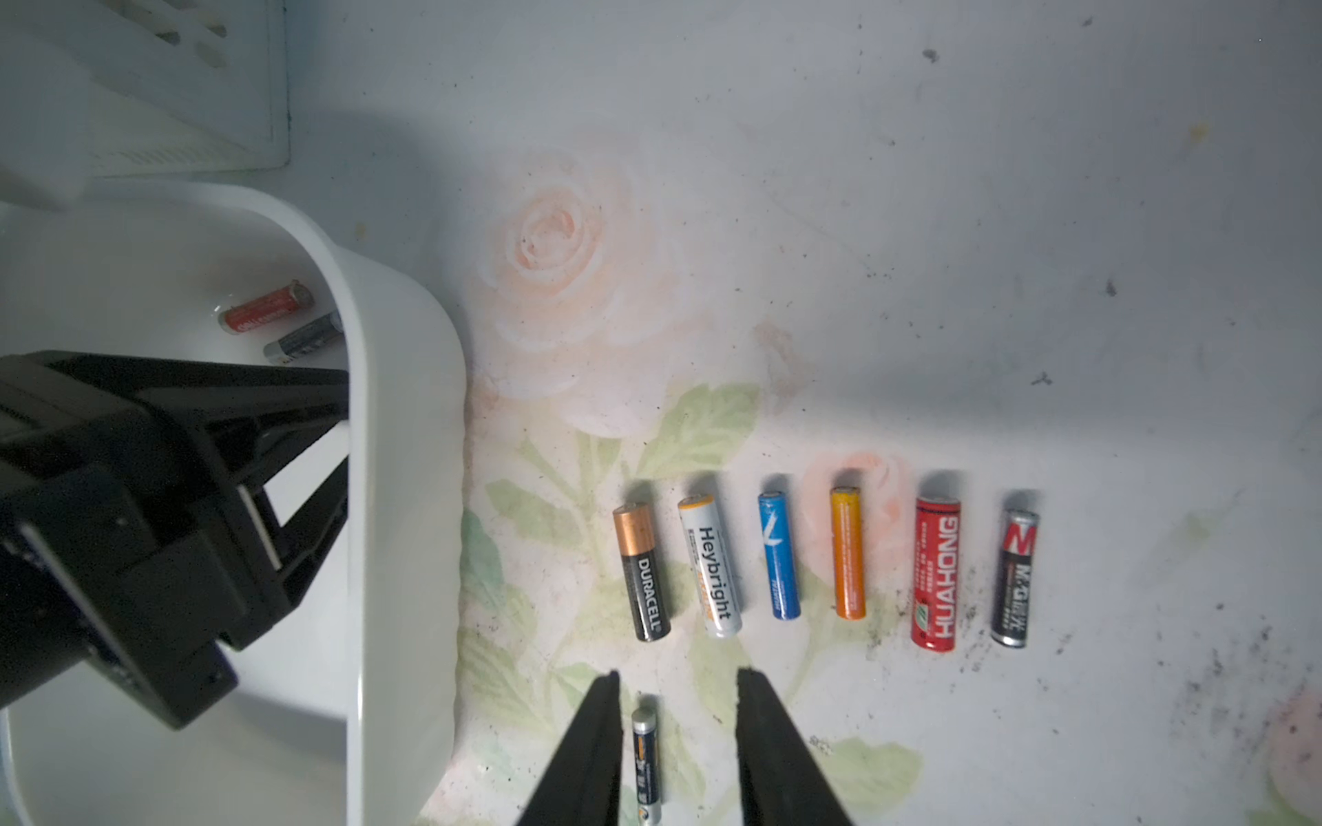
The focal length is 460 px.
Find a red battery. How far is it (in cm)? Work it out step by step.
Location: (282, 302)
Endpoints: (221, 326), (308, 291)
Apparent size = √((308 − 221)² + (326 − 291)²) = 94 px
True size ≈ 4.3 cm
Distance = focal length × true size / apparent size = 460 × 4.3 / 94 = 21.0 cm
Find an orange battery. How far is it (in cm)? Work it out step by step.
Location: (847, 509)
Endpoints: (845, 486), (851, 619)
Apparent size = √((851 − 845)² + (619 − 486)²) = 133 px
True size ≈ 4.4 cm
Distance = focal length × true size / apparent size = 460 × 4.4 / 133 = 15.2 cm
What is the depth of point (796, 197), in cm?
16.5
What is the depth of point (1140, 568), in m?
0.154
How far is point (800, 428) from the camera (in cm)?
17.1
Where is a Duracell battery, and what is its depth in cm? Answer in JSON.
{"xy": [635, 535], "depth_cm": 17.4}
